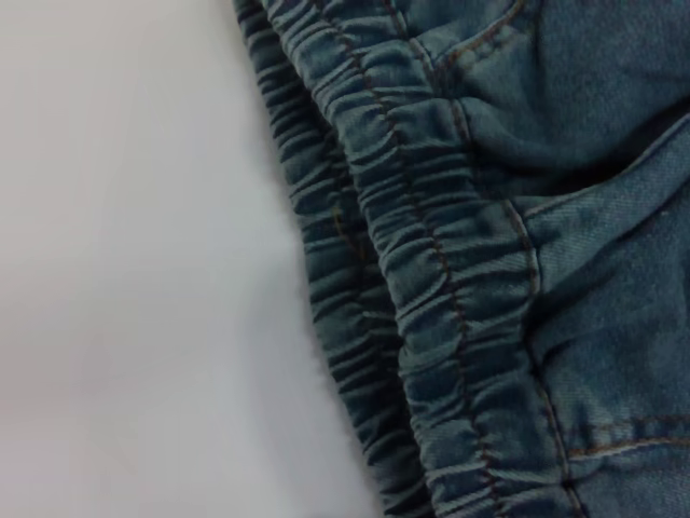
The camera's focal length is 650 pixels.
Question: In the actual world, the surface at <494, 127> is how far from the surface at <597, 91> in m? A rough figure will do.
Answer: 0.04 m

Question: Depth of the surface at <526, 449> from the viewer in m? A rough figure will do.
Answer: 0.20 m

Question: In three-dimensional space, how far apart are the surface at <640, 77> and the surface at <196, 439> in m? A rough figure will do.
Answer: 0.20 m

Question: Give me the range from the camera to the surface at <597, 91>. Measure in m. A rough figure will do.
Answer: 0.23 m

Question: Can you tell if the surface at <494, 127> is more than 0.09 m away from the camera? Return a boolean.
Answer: True

